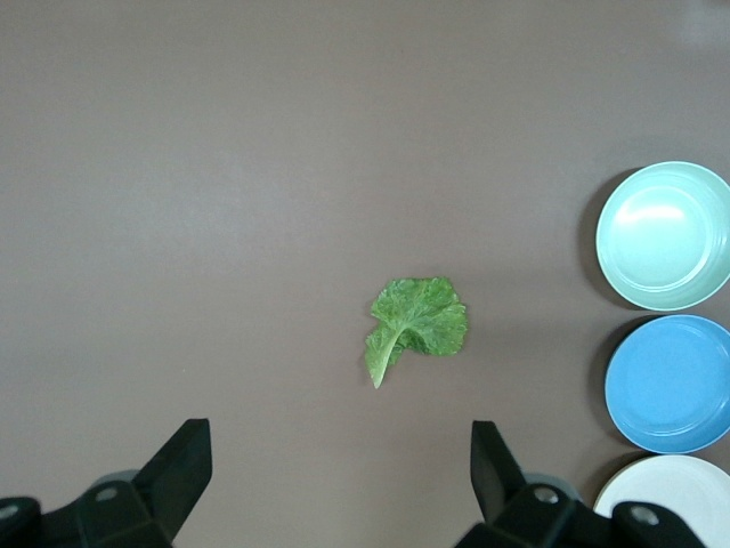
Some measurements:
| the lettuce offset left or right | right 0.08 m |
| distance from camera to the lettuce | 0.60 m |
